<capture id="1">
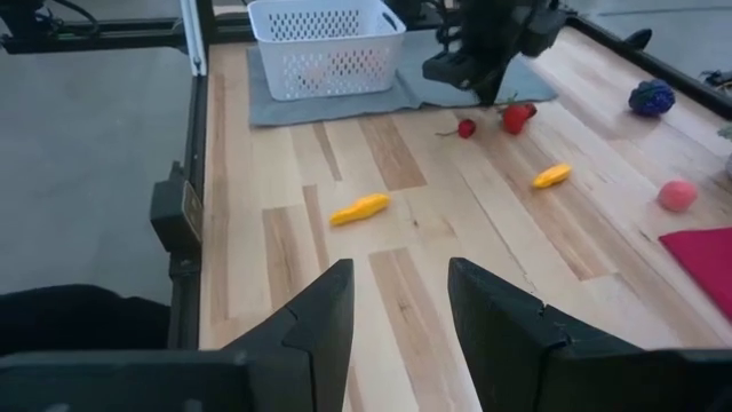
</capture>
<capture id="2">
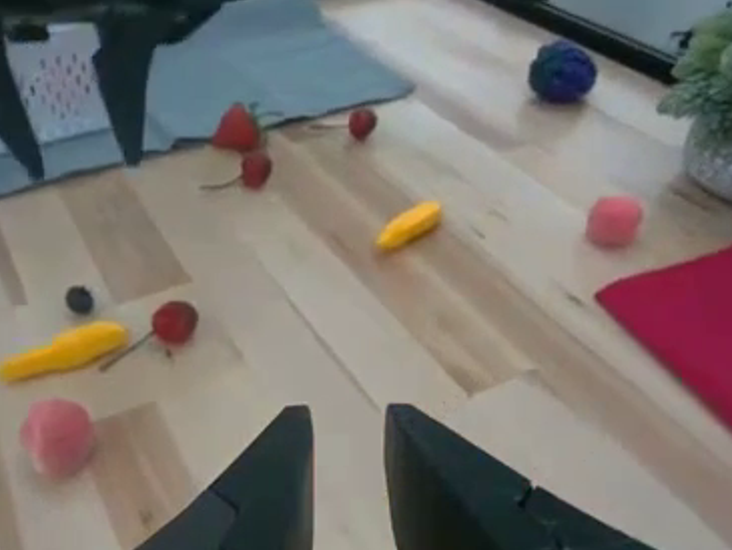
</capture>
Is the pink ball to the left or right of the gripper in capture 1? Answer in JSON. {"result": "right"}
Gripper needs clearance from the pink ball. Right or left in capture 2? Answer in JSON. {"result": "right"}
